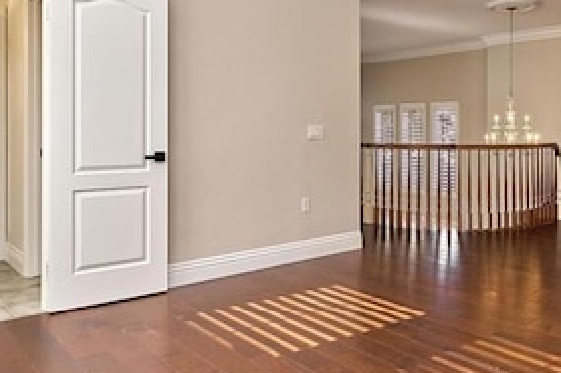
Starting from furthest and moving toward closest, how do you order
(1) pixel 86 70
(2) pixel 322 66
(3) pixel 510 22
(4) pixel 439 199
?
1. (3) pixel 510 22
2. (4) pixel 439 199
3. (2) pixel 322 66
4. (1) pixel 86 70

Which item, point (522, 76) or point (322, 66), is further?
point (522, 76)

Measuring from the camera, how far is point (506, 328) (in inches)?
126

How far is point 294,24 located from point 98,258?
7.96 ft

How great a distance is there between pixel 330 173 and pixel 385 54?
7.56 meters

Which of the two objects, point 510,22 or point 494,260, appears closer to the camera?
point 494,260

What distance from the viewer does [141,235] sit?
3.90 meters

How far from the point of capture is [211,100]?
4.25 meters

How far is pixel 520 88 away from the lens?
28.7 feet

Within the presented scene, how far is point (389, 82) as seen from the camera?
12.0 metres

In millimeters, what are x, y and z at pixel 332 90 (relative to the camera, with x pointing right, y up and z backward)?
(489, 899, -4983)

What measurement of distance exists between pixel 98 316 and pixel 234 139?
1590 millimetres

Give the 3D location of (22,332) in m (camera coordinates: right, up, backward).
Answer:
(-1.42, -0.79, -3.38)

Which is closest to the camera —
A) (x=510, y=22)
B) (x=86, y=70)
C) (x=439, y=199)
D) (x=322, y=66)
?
(x=86, y=70)

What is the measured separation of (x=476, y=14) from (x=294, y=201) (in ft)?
15.2

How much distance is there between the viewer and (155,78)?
3.82m

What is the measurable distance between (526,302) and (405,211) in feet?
9.87

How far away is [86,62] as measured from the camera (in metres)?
3.58

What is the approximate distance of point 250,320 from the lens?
348 cm

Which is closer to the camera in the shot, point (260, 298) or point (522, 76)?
point (260, 298)

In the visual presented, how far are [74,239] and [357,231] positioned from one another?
2.66m

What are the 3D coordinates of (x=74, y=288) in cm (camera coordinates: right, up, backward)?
(-127, -61, -370)

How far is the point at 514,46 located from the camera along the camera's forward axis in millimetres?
8819
